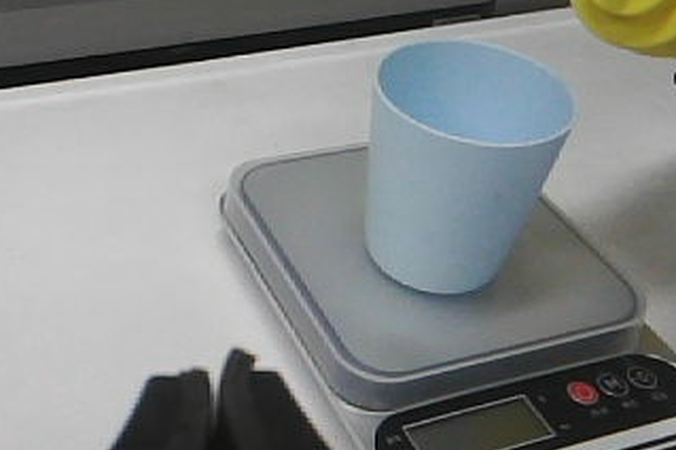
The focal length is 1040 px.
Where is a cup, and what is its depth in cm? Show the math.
Position in the image: (471, 119)
Edge pixels: (397, 278), (496, 48)
Span in the image = √((496 - 397)² + (278 - 48)²) = 250 px
Physical span ≈ 10.0 cm
Depth = focal length · physical span / span in the image = 1040 · 10.0 / 250 = 41.6 cm
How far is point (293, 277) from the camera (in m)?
0.429
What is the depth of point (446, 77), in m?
0.424
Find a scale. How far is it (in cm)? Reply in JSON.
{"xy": [518, 397], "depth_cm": 40.0}
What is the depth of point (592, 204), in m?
0.542
